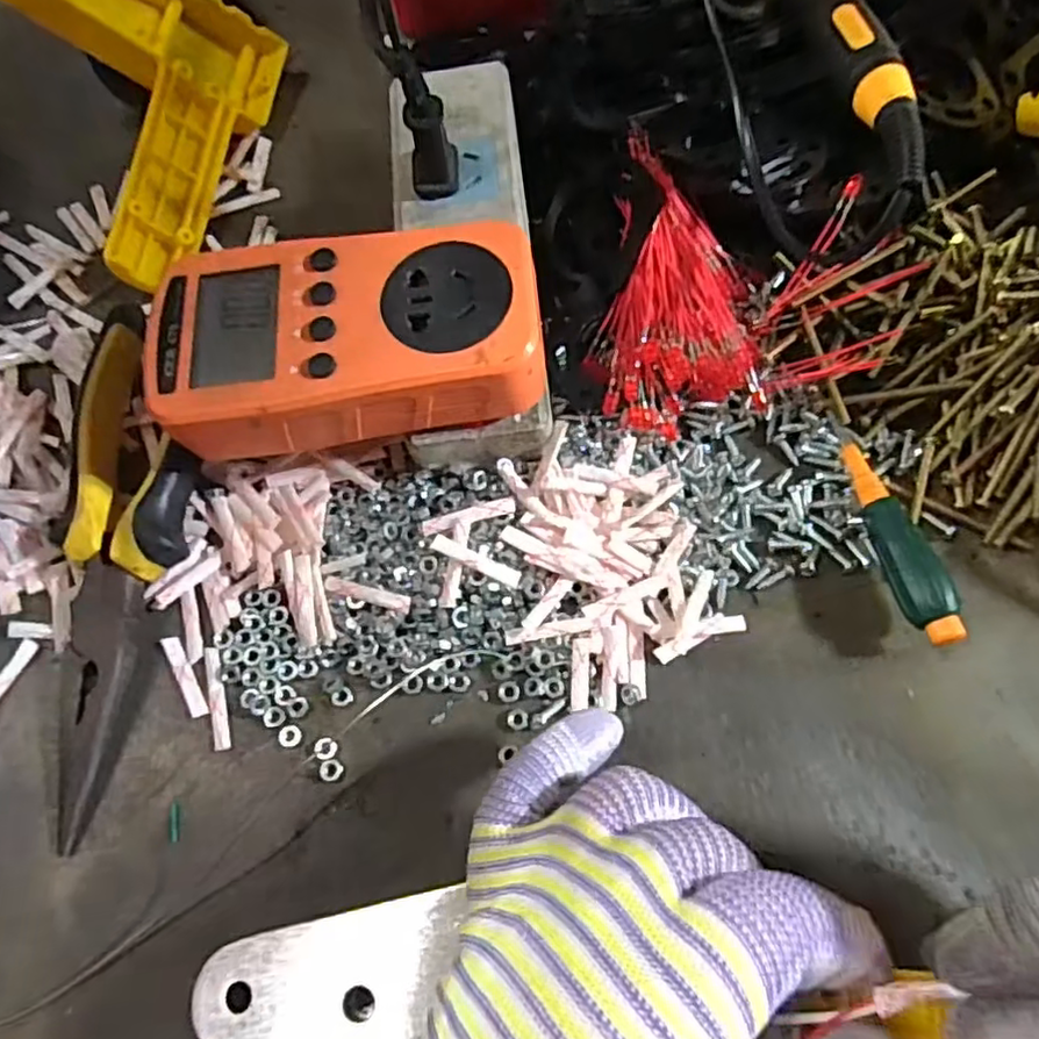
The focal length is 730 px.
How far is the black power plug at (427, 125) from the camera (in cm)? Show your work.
Edges: (408, 49), (431, 201)
Real size ≈ 5.7 cm
Size in the image = √((431 - 408)² + (201 - 49)²) = 154 px
Depth = focal length · real size / size in the image = 730 · 5.7 / 154 = 27.0 cm
